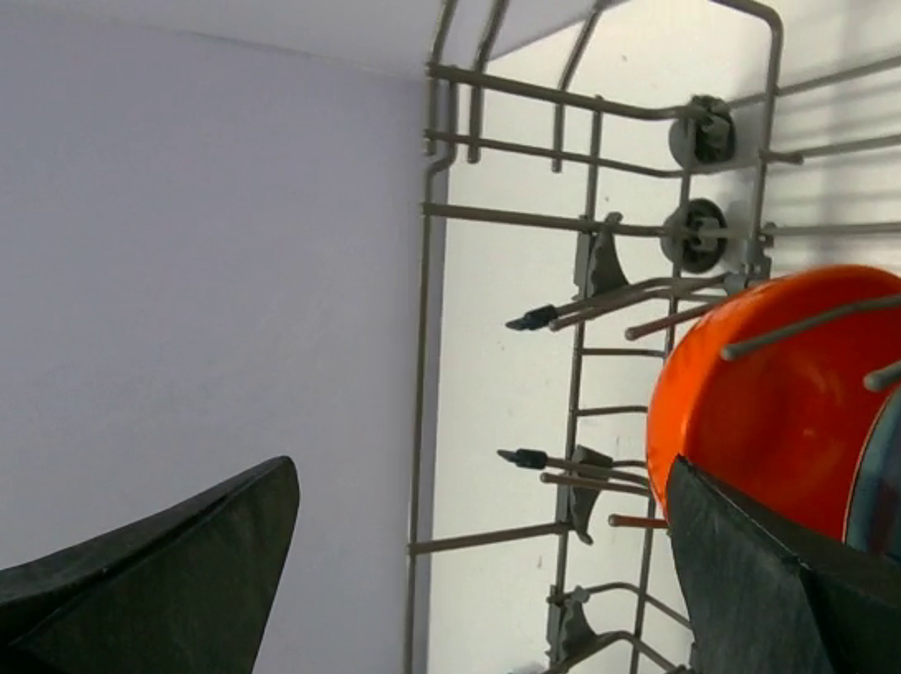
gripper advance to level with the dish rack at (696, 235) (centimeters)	17.0
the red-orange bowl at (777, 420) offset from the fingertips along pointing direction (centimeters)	3.8
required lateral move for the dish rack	right
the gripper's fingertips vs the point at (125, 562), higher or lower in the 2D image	higher
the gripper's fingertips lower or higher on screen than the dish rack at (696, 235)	lower
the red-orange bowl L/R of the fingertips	right
